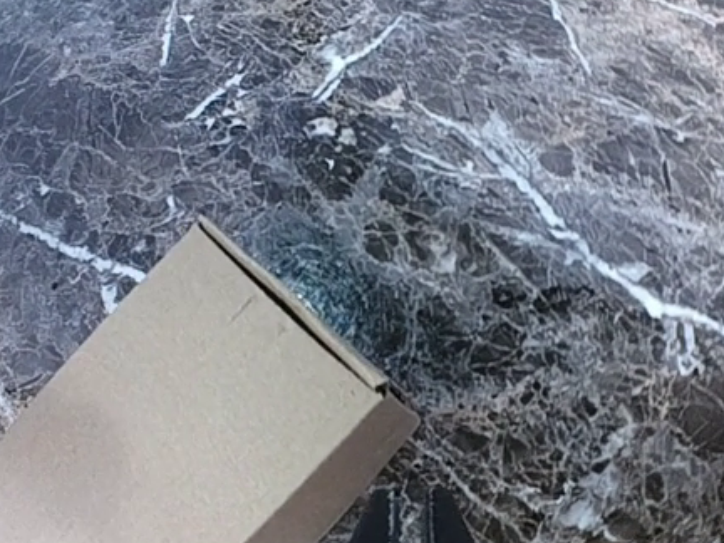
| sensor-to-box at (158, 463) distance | 16.2 centimetres |
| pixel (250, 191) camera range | 26.2 centimetres |
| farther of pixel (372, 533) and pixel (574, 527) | pixel (574, 527) |
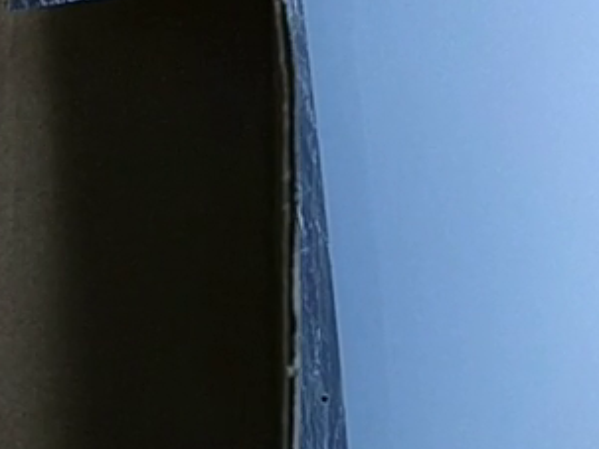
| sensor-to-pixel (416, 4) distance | 63.0 centimetres |
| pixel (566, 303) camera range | 58.6 centimetres |
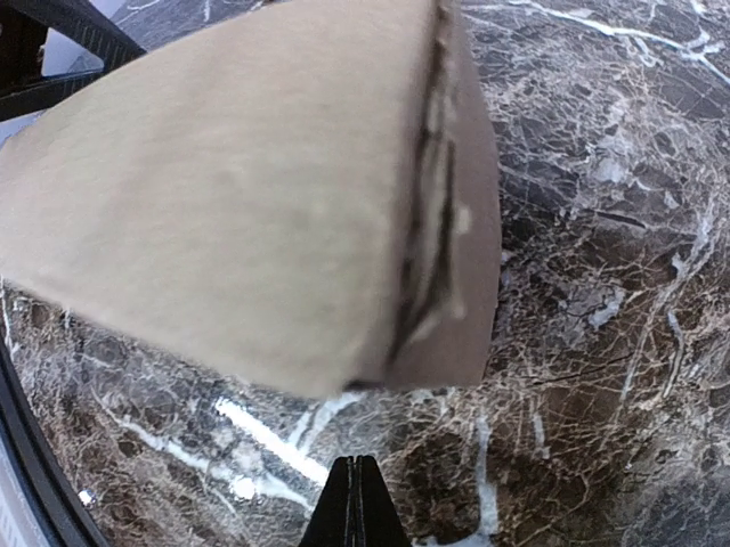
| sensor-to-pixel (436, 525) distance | 9.8 centimetres |
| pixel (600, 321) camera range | 10.0 centimetres |
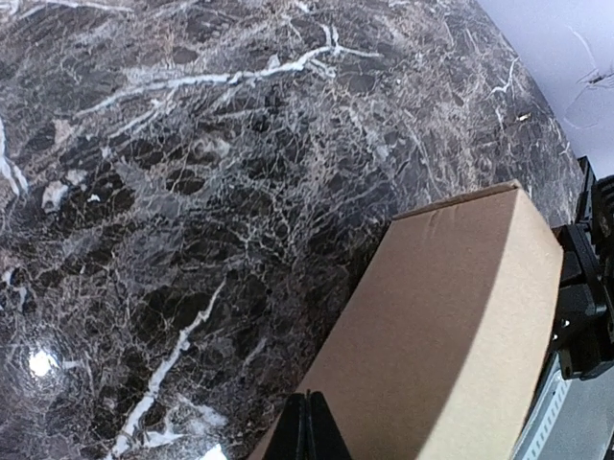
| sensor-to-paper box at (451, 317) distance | 11.1 centimetres |
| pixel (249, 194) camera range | 17.4 centimetres |
